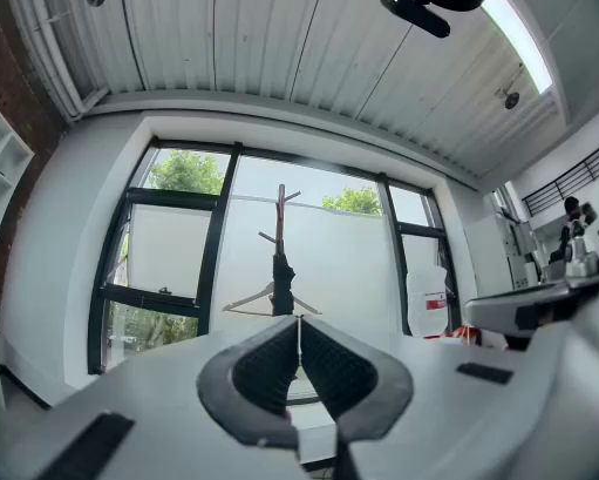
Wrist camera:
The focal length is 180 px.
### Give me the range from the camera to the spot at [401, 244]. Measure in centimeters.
About 163.0 centimeters

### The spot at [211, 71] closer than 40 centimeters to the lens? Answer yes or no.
No

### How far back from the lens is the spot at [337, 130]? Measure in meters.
About 1.526 meters

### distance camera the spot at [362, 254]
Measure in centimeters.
About 160.7 centimeters

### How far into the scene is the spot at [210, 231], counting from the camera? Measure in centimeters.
About 125.3 centimeters

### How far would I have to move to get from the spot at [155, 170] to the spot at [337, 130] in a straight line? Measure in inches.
About 73.7 inches

